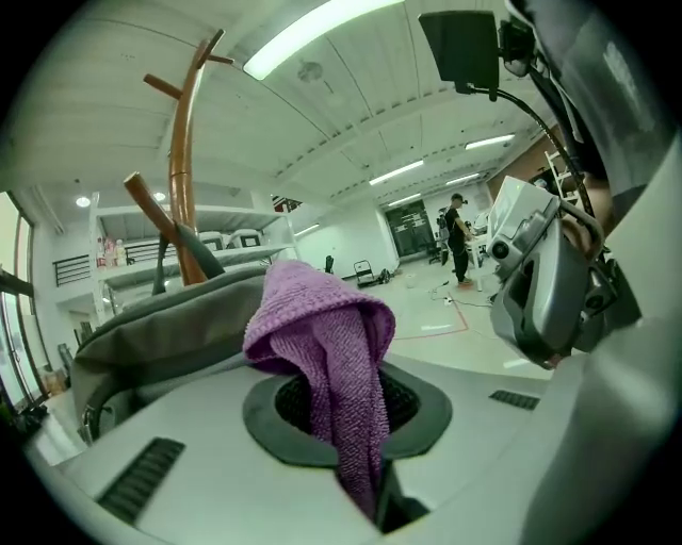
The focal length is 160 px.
1. I wonder if the point at x=355, y=133 is further away from the camera than the point at x=443, y=353.
yes
2. What's the depth of the point at x=238, y=169 in this frame, in cm? Digits only.
199
3. Which of the two, the point at x=272, y=142 or the point at x=450, y=221, is further from the camera?
point at x=450, y=221
4. Does the point at x=457, y=342 sit beyond the 100 cm mark from the camera?
yes
5. Distance of the point at x=476, y=242 from the lens, in cm? Digits only.
206
